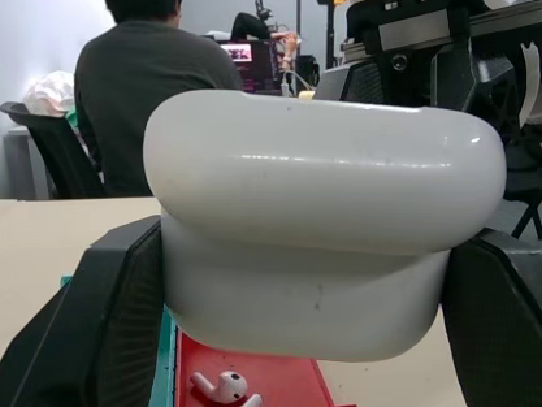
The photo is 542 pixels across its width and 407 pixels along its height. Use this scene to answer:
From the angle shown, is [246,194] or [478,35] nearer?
[246,194]

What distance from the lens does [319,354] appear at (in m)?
0.093

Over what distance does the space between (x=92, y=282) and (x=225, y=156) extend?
2.6cm

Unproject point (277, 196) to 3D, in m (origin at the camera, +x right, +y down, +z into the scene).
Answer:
(0.001, -0.001, 0.077)

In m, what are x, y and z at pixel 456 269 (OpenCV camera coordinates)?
(0.032, 0.012, 0.089)

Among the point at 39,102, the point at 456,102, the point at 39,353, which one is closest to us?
the point at 39,353

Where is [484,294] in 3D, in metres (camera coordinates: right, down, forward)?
(0.033, 0.014, 0.079)

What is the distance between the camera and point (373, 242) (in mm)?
80

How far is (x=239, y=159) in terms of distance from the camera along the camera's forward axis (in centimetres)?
7.6

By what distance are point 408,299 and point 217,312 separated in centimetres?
3.4

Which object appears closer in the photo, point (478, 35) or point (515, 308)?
point (515, 308)

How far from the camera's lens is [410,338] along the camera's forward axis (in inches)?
3.58

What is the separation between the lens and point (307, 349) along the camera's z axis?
0.092 m

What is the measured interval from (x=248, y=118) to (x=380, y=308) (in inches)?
1.57

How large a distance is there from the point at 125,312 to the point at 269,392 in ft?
0.740

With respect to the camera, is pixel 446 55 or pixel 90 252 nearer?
pixel 90 252

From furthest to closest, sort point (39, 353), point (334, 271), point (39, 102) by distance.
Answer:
point (39, 102)
point (334, 271)
point (39, 353)

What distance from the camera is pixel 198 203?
7.8cm

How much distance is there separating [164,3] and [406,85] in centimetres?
107.6

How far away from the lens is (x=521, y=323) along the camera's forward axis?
0.068 meters

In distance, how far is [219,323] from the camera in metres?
0.093

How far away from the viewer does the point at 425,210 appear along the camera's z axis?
0.077m

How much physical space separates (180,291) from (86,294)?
2.5 cm
